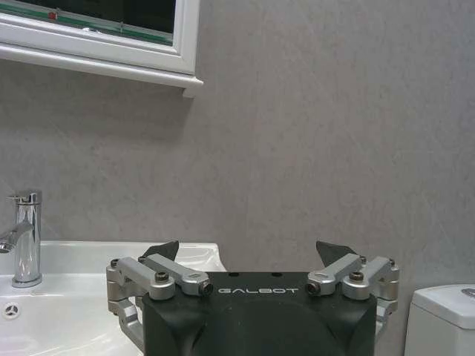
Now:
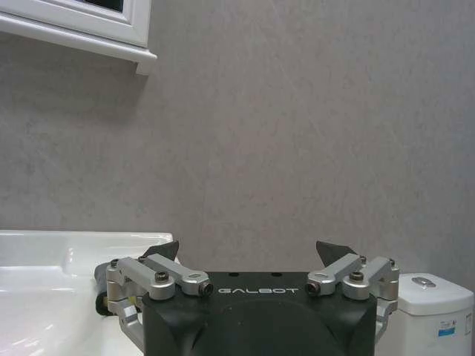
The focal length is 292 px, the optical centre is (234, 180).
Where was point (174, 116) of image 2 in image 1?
[217, 134]
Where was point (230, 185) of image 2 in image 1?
[270, 196]
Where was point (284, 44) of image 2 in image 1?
[319, 58]
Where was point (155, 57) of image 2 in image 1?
[201, 83]
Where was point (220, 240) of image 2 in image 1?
[262, 250]
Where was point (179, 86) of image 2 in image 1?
[222, 105]
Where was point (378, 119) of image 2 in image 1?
[418, 126]
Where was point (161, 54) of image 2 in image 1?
[206, 79]
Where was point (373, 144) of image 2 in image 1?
[414, 151]
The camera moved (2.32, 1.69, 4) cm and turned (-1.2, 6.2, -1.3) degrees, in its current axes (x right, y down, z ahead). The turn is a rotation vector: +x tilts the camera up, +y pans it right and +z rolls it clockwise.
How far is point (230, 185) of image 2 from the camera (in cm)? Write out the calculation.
Same point in image 1: (270, 196)
Lens distortion: small
Without the rotation = (270, 196) rotated by (1.2, -6.2, 1.3) degrees = (238, 190)
Parallax in x = 238 - 230 = 8 px, too small to triangulate
Estimated depth ~ 77.0 cm
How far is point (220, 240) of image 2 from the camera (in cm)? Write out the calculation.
Same point in image 1: (262, 250)
Lens distortion: small
Without the rotation = (262, 250) rotated by (1.2, -6.2, 1.3) degrees = (229, 244)
Parallax in x = 229 - 220 = 9 px, too small to triangulate
Estimated depth ~ 77.4 cm
